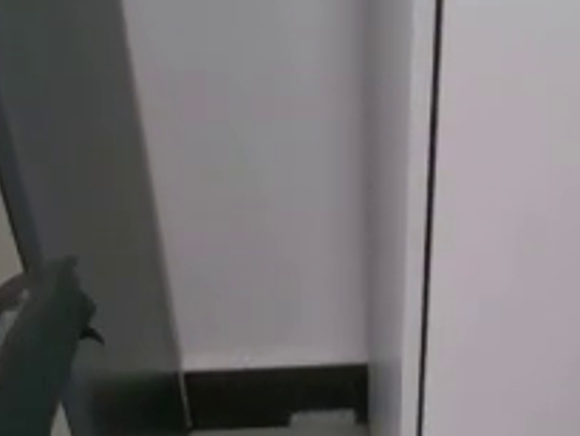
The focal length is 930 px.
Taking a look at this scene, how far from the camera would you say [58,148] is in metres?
0.456

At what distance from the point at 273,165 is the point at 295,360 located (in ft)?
0.588

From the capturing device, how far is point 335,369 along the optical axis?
2.495ft

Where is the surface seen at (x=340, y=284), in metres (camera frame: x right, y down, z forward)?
(0.040, 0.053, 0.721)

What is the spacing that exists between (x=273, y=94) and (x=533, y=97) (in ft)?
0.972

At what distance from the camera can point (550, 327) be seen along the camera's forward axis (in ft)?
1.398

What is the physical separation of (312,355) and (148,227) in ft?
0.598

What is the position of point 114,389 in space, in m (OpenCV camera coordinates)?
(-0.101, 0.100, 0.538)

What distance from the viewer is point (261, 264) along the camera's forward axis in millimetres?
714

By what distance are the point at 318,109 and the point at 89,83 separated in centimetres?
18.0

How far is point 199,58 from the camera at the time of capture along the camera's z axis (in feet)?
2.063

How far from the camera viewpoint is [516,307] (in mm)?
422

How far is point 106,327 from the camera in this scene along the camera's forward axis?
533 mm

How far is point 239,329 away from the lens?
0.747 m

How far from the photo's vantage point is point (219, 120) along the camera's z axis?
0.652 m

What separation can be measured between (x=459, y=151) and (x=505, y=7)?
0.062 m

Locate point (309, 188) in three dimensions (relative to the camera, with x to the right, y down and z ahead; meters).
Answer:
(0.015, -0.020, 0.677)
